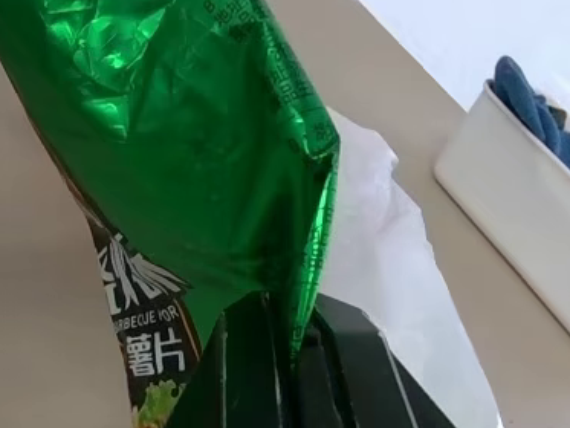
[request] I'd like the distance from the camera to pixel (x=275, y=136). Use cm. A rough figure will do.
[reply] About 8 cm
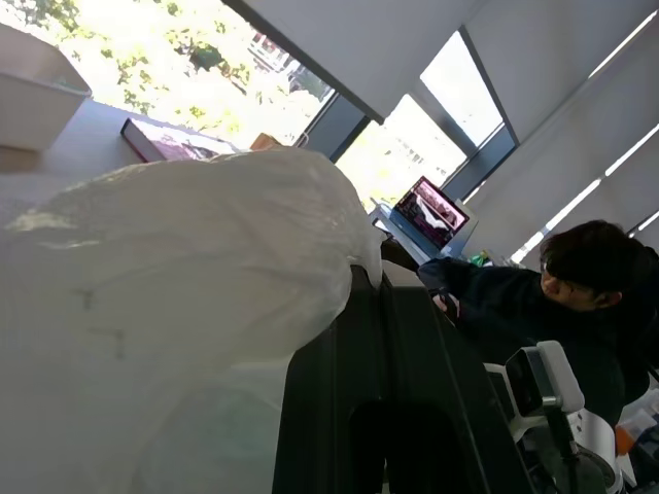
[request] I'd like the distance from the camera to pixel (x=245, y=270). Use cm. A rough figure will do.
[reply] About 10 cm
